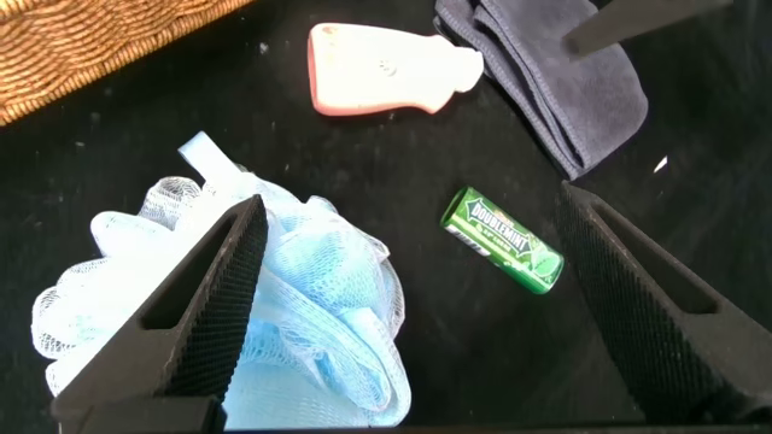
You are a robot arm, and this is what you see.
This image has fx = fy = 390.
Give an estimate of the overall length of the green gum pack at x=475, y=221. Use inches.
3.3 in
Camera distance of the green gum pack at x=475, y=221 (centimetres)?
24.0 cm
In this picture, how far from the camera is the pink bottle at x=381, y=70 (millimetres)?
231 mm
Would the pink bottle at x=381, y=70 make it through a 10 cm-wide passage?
Yes
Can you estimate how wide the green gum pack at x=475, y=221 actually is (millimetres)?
29 mm
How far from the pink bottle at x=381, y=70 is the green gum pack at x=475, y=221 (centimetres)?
10.7 cm
